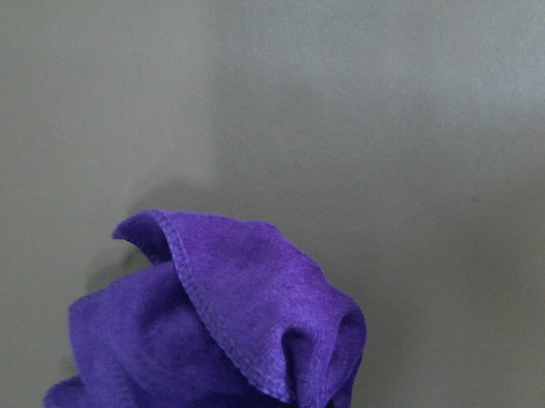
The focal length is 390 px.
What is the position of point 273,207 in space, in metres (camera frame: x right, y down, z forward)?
(0.000, 0.003, 0.207)

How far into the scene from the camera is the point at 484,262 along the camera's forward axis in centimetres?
20.4

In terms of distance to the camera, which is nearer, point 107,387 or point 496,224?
point 107,387

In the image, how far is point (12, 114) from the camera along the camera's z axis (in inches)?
8.24

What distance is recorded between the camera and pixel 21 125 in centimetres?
20.9

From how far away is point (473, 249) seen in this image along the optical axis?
0.205 m

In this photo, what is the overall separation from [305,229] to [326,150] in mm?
43

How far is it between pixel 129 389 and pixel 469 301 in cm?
16.9

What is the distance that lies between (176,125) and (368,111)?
101mm

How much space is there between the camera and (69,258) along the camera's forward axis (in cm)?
20.8

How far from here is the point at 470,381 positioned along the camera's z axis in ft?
0.670

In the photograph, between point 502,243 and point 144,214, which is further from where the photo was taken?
point 502,243

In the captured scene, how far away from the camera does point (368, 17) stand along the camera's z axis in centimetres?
20.6

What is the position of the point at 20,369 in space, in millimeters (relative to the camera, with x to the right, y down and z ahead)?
(-134, 89, 208)

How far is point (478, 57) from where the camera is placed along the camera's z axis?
0.205m

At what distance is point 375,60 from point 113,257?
0.172 m

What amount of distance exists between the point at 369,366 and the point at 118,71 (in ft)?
0.667

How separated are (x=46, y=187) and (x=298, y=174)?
0.439 ft

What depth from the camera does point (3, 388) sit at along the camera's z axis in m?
0.208

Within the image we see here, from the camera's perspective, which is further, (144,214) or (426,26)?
(426,26)

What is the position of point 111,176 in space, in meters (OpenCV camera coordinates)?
(-0.085, -0.014, 0.208)
